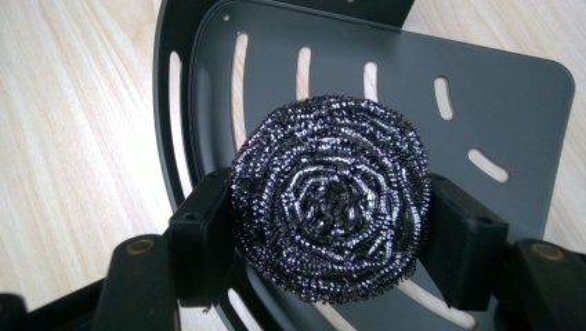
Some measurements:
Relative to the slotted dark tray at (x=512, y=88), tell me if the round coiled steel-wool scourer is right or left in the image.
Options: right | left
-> left
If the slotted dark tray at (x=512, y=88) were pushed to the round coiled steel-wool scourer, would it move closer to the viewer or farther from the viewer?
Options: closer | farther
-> closer
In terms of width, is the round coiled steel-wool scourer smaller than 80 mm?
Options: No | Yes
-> Yes
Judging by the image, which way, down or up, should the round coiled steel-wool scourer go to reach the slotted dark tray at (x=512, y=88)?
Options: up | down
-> up
